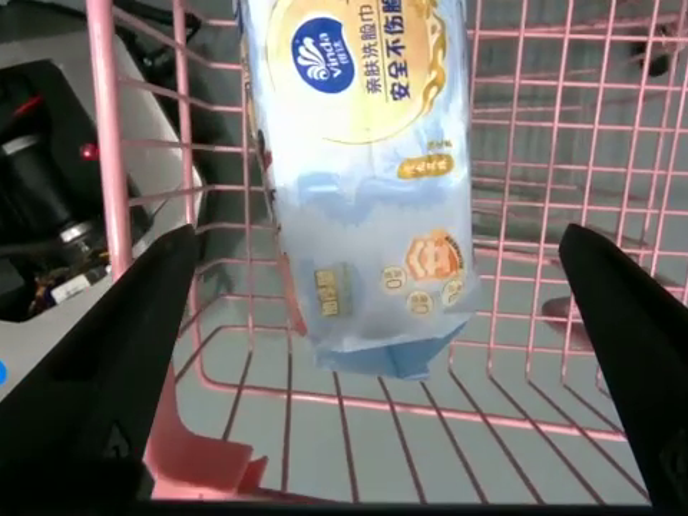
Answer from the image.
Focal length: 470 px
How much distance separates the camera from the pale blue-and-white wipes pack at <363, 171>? 165 mm
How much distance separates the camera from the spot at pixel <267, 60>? 160 mm
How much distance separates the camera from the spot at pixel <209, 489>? 177 mm
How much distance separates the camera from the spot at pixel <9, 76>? 652 mm
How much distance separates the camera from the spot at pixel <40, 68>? 641 mm
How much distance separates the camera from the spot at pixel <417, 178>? 166 mm
